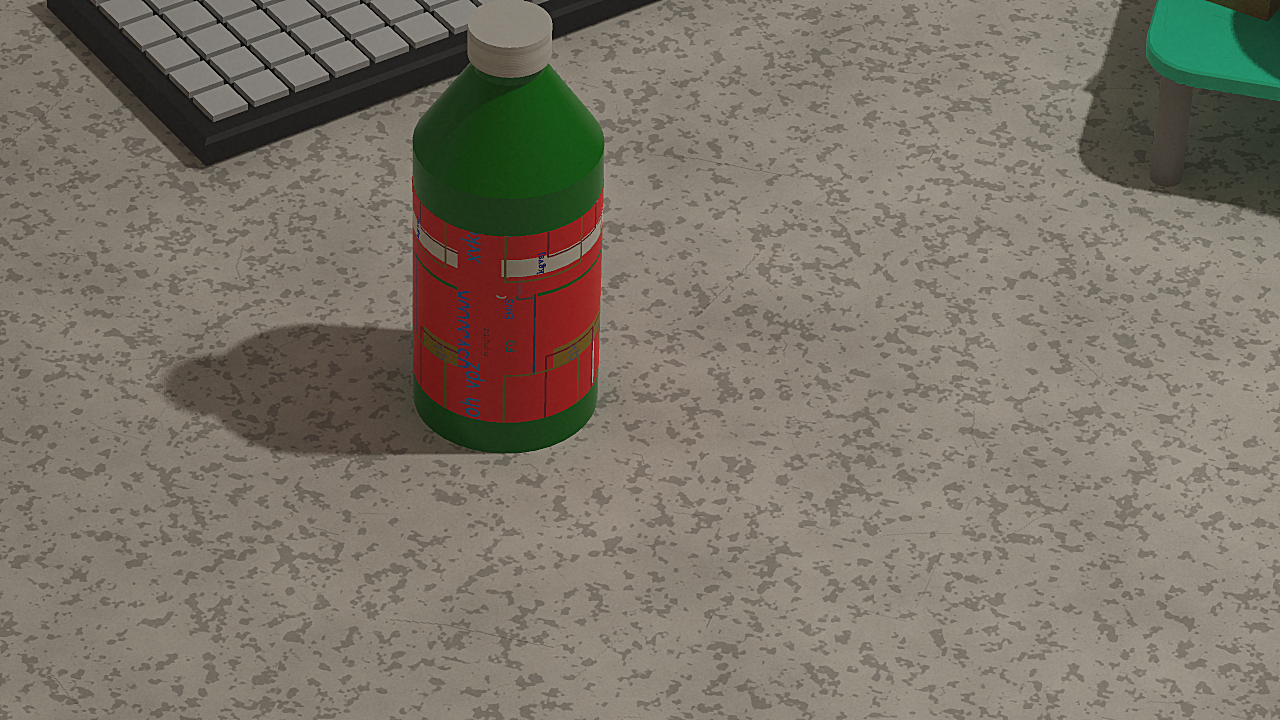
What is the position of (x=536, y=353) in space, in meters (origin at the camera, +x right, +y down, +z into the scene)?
(-0.038, -0.002, 1.752)

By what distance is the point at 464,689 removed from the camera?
1.680 metres

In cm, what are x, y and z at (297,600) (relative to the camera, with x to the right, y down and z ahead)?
(-12.2, 8.6, 171.3)

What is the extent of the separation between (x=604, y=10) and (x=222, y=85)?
0.169 metres

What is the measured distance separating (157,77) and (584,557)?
323mm

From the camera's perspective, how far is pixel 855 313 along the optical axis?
6.071 feet

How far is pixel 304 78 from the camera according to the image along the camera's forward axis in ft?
6.338

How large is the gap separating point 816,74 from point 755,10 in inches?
2.01

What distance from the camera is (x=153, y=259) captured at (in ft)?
6.118

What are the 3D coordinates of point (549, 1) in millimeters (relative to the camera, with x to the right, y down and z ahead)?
(-37, -148, 1984)

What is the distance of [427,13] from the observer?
196.9 cm

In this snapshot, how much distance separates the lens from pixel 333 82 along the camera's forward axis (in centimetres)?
193.5

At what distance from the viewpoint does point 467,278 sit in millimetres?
1731

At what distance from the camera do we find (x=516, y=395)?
1762 millimetres

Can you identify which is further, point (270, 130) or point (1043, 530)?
point (270, 130)

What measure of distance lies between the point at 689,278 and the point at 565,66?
148mm

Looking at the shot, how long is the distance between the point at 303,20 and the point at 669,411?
0.890 feet

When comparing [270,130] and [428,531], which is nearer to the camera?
[428,531]

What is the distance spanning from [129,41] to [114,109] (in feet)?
0.103

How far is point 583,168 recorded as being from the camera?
1716 mm
